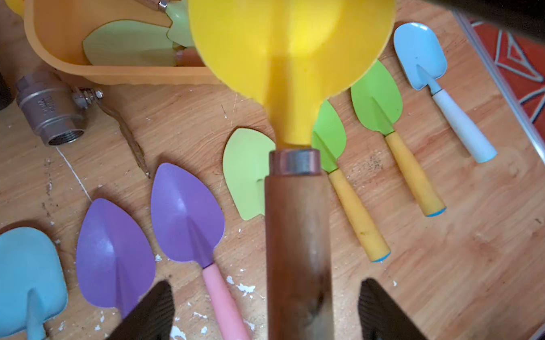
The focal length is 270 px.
nearer the camera? the spot at [432, 216] or the spot at [389, 307]
=> Should be the spot at [389, 307].
Depth to the spot at [368, 284], please. I need it in mm.
=> The depth is 92 mm.
From where this photo was taken, how far away is the spot at [402, 318], in mm?
=> It's roughly 79 mm from the lens.
How distant is the spot at [432, 216] from the spot at [368, 284], in mm?
=> About 293 mm apart.
